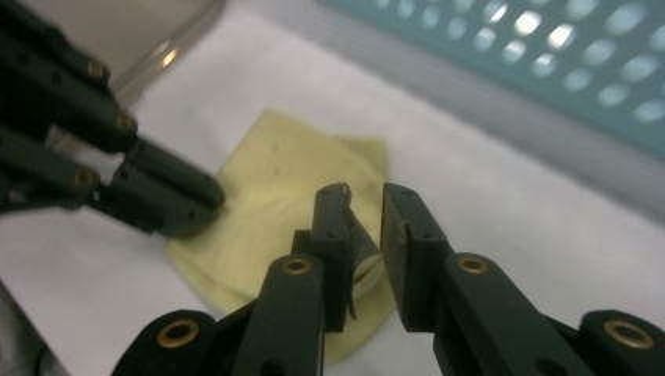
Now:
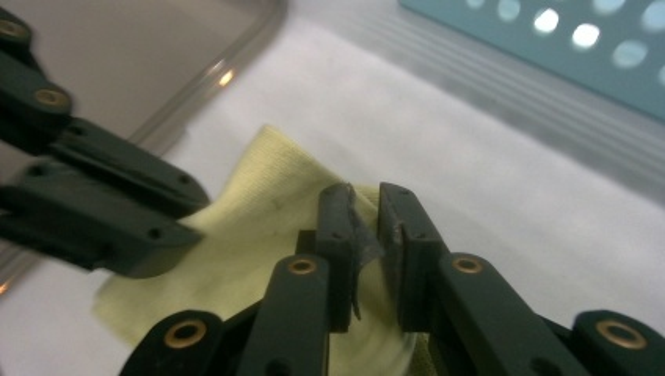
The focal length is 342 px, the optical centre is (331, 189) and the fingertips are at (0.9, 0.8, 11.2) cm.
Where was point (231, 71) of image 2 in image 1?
[174, 51]
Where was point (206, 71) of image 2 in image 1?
[155, 49]
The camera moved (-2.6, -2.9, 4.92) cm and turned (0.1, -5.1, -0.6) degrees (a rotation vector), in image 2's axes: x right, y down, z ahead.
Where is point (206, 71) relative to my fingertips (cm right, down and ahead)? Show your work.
Match in image 1: (155, 49)
Lens distortion: small, but the parallax is too slight for a reliable depth
Estimated depth ≈ 17.5 cm
Right of the camera = (x - centre x) * depth / focal length = (206 - 331) * 17.5 / 342 = -6.4 cm
Down from the camera = (y - centre y) * depth / focal length = (71 - 189) * 17.5 / 342 = -6.0 cm
From the fingertips = (right, down, depth) - fingertips = (-6.4, -6.0, 17.5) - (0.9, 0.8, 11.2) = (-7.3, -6.8, 6.3) cm
Between the fingers? no
